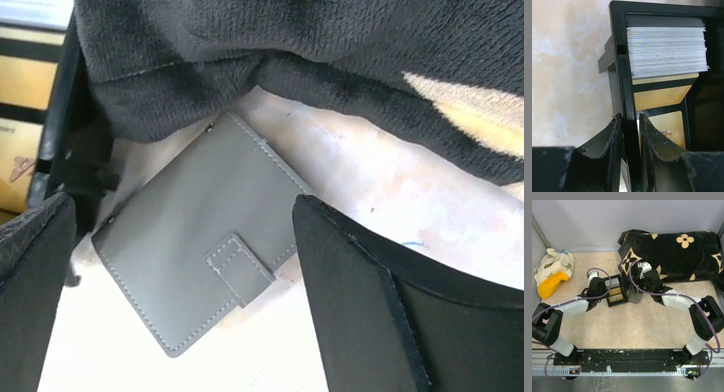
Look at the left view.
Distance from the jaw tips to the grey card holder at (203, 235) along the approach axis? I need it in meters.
The grey card holder at (203, 235) is 0.030 meters ahead.

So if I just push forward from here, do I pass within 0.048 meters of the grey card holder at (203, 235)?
no

